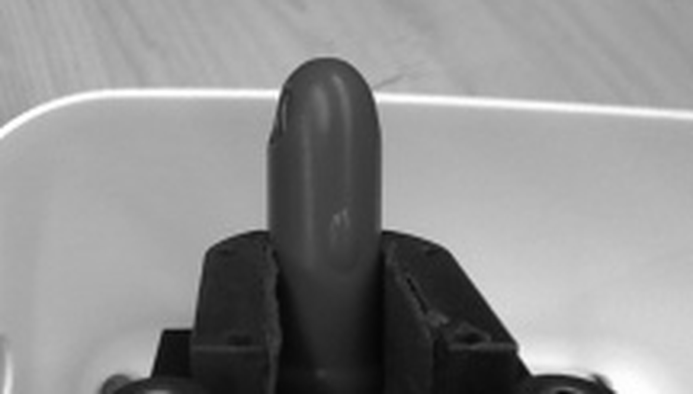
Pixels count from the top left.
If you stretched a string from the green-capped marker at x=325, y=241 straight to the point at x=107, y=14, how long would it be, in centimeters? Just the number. 34.2
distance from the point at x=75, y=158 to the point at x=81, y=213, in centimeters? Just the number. 2.3
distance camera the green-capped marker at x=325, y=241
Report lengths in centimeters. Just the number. 9.6
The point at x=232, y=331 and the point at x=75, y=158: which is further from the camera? point at x=75, y=158
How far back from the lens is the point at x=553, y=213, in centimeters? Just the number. 22.9
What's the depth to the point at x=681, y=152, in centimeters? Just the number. 20.7
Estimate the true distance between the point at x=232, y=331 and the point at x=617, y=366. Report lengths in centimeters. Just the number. 26.5
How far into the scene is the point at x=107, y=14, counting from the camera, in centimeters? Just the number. 39.1
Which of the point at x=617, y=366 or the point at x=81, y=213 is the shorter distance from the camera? point at x=81, y=213
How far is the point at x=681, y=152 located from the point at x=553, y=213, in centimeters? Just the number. 4.0
